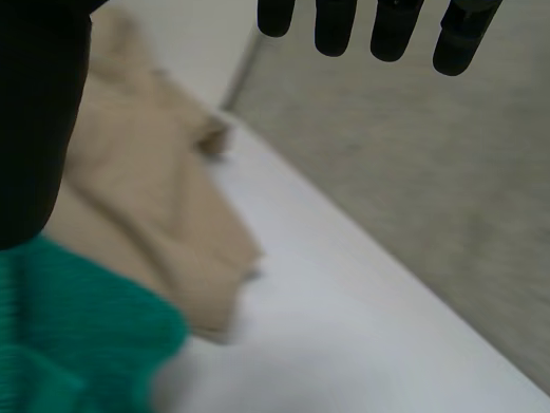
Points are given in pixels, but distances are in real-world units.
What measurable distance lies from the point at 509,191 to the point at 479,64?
177 mm

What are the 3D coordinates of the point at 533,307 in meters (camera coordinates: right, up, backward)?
(0.310, -0.122, -0.511)

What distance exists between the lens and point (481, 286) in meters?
0.553

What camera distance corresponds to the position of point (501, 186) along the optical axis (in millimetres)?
543

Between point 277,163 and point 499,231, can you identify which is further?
point 277,163

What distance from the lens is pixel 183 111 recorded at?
1.631ft

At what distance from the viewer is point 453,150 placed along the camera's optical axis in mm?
590

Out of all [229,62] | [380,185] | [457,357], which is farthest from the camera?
[229,62]

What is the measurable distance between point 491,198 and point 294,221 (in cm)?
27.0

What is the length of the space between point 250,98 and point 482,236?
55.6 centimetres

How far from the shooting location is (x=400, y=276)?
60.6 cm

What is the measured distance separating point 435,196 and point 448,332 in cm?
18.7

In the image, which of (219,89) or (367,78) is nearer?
(367,78)

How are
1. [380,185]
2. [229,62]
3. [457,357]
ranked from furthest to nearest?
[229,62]
[380,185]
[457,357]

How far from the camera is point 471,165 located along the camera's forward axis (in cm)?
57.1

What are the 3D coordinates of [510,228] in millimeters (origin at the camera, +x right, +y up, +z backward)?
(296, -28, -534)

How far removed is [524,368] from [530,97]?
0.331 metres

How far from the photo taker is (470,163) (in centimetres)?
57.2

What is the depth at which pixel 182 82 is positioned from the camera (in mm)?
875

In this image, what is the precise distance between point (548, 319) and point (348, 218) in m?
0.306

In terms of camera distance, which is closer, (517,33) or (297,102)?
(517,33)

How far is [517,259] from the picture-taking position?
0.526 metres

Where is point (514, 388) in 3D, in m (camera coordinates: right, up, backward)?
(0.266, -0.202, -0.473)
